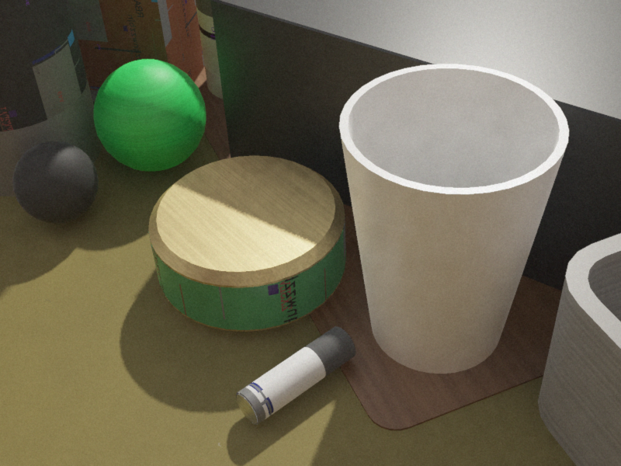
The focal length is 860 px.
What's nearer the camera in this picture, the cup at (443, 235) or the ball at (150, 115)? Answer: cup
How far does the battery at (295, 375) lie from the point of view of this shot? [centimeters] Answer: 32.8
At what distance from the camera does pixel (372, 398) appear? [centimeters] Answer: 33.5
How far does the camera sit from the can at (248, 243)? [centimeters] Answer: 35.3
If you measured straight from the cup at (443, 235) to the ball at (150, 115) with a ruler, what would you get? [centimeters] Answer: 18.7
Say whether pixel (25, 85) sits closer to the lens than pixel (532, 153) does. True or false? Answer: False.
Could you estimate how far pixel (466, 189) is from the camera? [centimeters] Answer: 26.8
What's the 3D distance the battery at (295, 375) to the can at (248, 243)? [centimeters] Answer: 5.9
